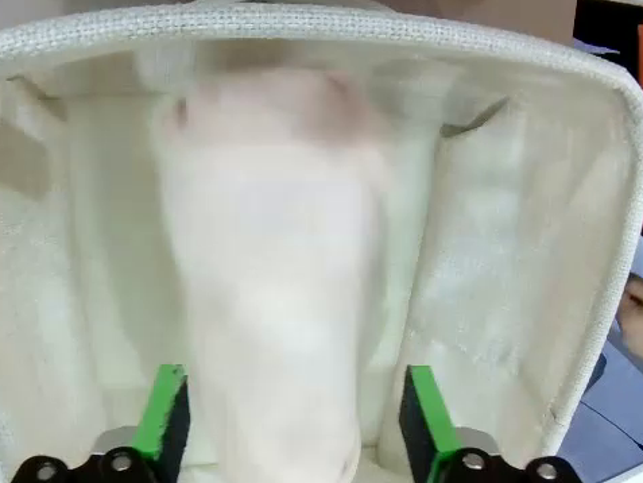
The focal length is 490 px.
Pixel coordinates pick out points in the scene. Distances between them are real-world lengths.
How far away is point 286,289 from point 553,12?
211 millimetres

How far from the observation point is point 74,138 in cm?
19.3

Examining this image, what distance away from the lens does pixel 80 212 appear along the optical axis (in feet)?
0.680

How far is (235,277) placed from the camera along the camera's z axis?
0.565 feet

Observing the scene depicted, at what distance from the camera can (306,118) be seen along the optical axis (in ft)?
0.509

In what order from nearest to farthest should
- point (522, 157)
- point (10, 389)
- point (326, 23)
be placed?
point (326, 23), point (10, 389), point (522, 157)

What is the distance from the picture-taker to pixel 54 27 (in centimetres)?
7.8

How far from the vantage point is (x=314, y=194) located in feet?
0.537

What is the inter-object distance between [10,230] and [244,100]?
9.8 centimetres

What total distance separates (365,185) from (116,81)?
0.353 feet

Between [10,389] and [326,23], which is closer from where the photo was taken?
[326,23]

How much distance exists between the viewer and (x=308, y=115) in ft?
0.509

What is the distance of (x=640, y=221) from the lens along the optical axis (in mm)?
145

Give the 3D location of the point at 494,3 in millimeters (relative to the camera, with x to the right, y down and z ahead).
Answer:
(89, -123, 221)

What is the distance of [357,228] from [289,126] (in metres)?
0.046

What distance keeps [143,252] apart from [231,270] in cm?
7.6

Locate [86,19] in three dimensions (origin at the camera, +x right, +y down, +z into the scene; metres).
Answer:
(-0.044, -0.043, 0.080)

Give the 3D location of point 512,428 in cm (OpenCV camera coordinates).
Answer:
(9.4, 9.0, 21.3)

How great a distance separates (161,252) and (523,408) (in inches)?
7.43

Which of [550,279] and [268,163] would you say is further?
[550,279]

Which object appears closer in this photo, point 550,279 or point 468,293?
point 550,279

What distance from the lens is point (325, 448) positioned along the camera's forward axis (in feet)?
0.704

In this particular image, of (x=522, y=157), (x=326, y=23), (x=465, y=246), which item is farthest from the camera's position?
(x=465, y=246)
